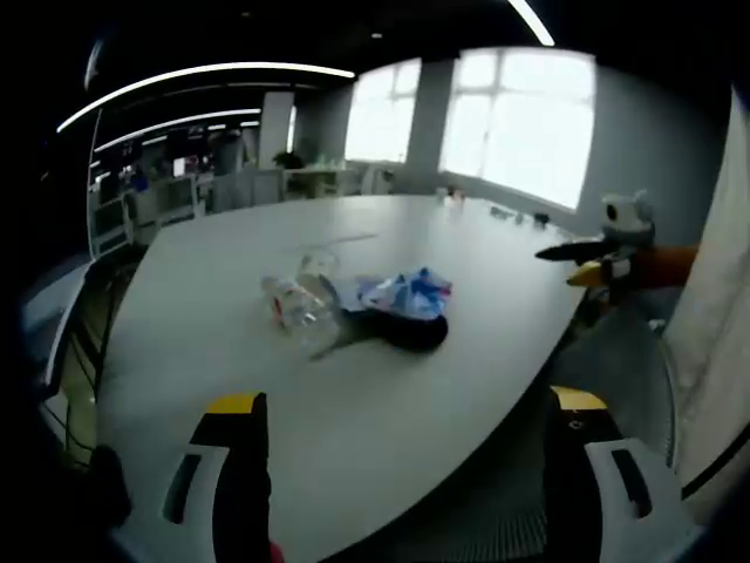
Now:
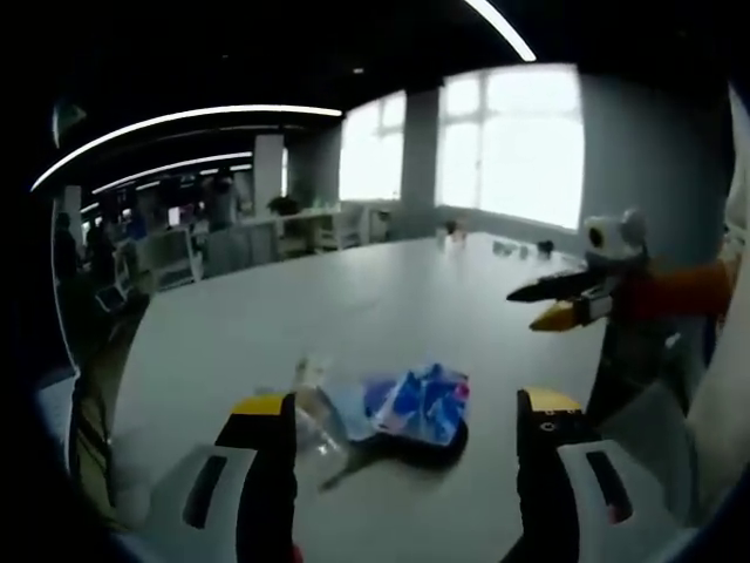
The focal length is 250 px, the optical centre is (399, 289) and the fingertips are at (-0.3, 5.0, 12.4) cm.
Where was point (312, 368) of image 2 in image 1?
[315, 262]
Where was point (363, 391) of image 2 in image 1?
[357, 285]
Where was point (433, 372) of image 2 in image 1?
[420, 273]
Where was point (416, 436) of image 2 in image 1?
[401, 312]
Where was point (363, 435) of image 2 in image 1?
[355, 308]
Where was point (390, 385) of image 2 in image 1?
[381, 281]
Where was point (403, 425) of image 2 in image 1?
[391, 302]
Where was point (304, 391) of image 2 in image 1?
[306, 276]
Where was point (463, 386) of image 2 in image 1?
[446, 289]
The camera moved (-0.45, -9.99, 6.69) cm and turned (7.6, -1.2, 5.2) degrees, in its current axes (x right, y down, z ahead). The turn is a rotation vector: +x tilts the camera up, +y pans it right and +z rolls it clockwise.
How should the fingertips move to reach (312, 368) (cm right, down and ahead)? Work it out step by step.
Same point in image 1: (315, 262)
Lens distortion: too large to triangulate
Depth ≈ 34.4 cm
Right of the camera ≈ -13.0 cm
Down from the camera ≈ 11.9 cm
From the fingertips = (right, down, depth) - fingertips = (-13.0, 11.9, 34.4) - (-0.3, 5.0, 12.4) = (-12.7, 6.9, 22.0) cm
Would the fingertips close on that exact spot? no
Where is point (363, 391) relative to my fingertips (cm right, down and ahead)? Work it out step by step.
Same point in image 1: (357, 285)
Lens distortion: too large to triangulate
Depth ≈ 35.1 cm
Right of the camera ≈ -5.3 cm
Down from the camera ≈ 15.3 cm
From the fingertips = (right, down, depth) - fingertips = (-5.3, 15.3, 35.1) - (-0.3, 5.0, 12.4) = (-5.0, 10.3, 22.7) cm
Would the fingertips close on that exact spot? no
